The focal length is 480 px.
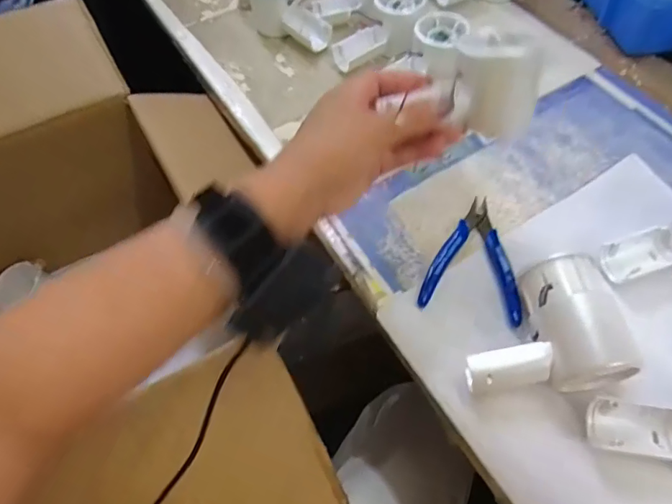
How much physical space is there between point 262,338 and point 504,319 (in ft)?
0.635

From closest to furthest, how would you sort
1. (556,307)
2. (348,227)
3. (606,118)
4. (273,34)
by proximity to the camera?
(556,307), (348,227), (606,118), (273,34)

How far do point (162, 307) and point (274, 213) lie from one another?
83 mm

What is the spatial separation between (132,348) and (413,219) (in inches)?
10.36

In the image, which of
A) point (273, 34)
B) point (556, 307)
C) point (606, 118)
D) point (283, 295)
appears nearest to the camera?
point (283, 295)

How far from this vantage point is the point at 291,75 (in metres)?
0.552

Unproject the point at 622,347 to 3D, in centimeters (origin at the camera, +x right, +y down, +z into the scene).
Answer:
(19.2, 6.4, 32.2)

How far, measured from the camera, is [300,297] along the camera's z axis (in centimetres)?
77.7

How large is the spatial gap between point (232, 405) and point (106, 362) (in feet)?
0.429

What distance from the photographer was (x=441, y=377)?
0.363m

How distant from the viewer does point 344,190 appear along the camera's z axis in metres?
0.311

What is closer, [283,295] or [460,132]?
[283,295]

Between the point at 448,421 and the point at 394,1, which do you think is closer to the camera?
the point at 448,421

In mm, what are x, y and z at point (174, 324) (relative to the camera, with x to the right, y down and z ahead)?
(-92, 41, 274)

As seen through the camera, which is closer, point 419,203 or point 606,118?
point 419,203

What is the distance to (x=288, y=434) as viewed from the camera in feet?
1.243

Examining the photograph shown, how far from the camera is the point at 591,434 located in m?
0.327

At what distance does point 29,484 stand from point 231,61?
0.470 metres

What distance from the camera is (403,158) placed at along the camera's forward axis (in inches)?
13.52

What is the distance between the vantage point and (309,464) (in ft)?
1.241

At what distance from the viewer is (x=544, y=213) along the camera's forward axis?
1.416 ft

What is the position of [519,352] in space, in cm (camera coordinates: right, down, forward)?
(12.6, 6.9, 33.0)

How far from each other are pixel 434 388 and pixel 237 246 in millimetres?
187
